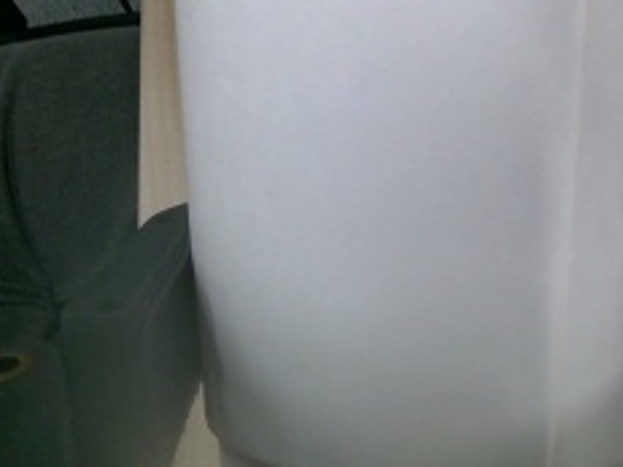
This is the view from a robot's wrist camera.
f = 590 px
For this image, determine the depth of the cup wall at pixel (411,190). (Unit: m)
0.060
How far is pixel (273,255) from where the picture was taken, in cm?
6.7
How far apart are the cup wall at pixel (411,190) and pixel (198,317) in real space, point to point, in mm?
39
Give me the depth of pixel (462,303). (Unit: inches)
2.5
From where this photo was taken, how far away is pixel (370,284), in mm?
63
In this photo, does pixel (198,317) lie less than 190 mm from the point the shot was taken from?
Yes.
